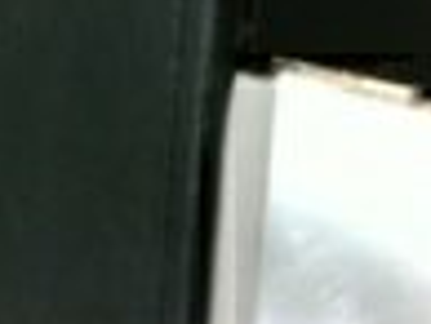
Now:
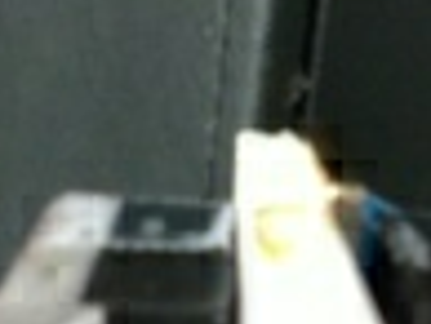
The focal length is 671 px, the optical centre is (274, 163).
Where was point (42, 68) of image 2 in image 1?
[14, 31]
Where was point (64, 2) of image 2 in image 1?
out of view
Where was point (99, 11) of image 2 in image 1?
out of view
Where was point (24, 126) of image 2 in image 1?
out of view
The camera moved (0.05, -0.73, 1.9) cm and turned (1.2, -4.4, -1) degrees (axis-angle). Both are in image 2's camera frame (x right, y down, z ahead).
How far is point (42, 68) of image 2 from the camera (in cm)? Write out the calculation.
In image 1: (14, 31)
Lens distortion: small
Corrected for the turn = (14, 31) rotated by (-1.2, 4.4, 1) degrees = (75, 45)
Shift in x = 75 - 42 = 33 px
Pixels from centre = 75 - 274 = -199 px
Depth = (focal length * move right - pixels from centre * move ahead) / shift = (671 * 0.05 - (-199) * 1.9) / 33 = (33.55 - (-378.1)) / 33 = 411.65 / 33 = 12.5 cm
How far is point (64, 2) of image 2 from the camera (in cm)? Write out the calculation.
In image 1: out of view, so can't triangulate
Depth by eye: about 10.4 cm
